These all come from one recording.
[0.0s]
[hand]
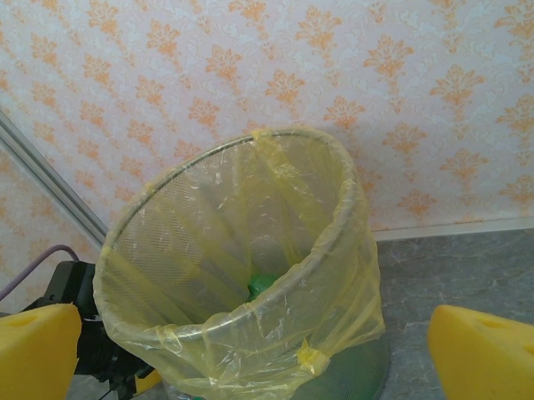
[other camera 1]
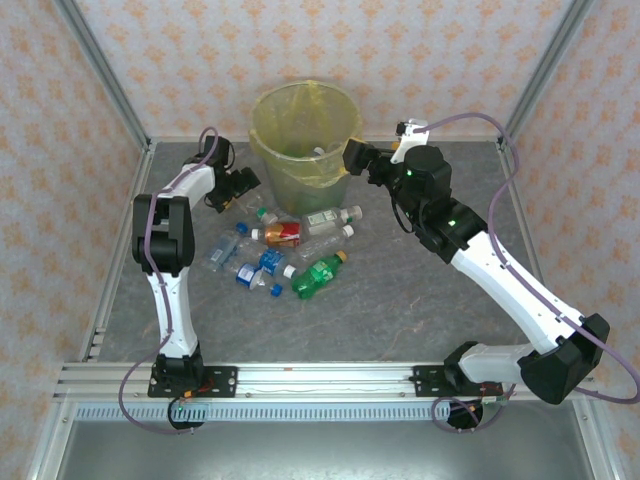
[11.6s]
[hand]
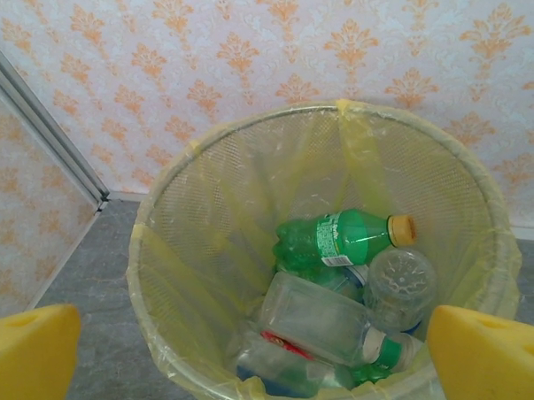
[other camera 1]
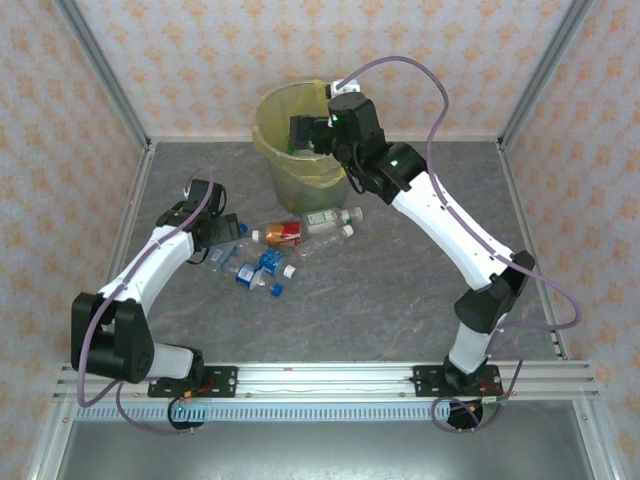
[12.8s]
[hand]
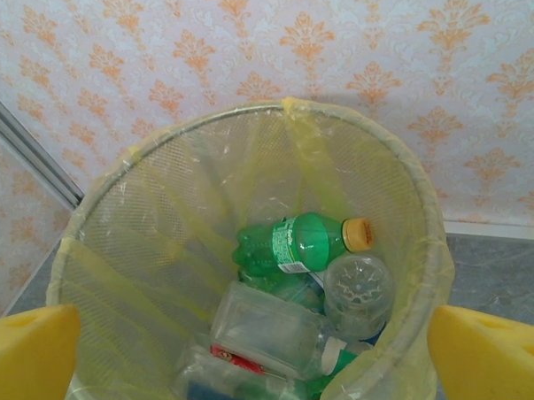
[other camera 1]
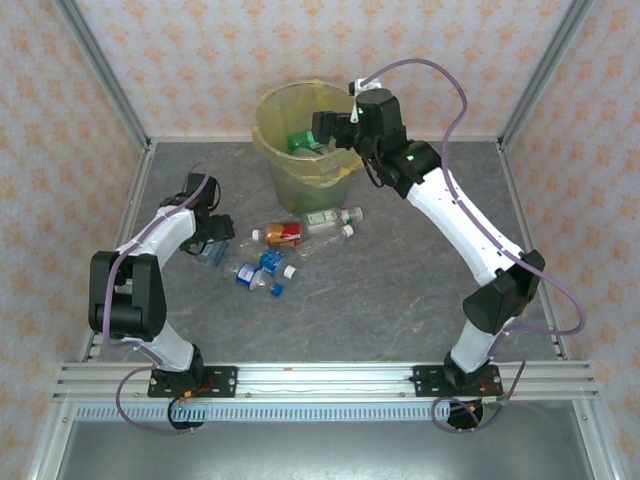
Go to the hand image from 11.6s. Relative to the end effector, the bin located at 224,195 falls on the left.
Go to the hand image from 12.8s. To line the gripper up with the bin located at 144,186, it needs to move 0.10 meters to the left.
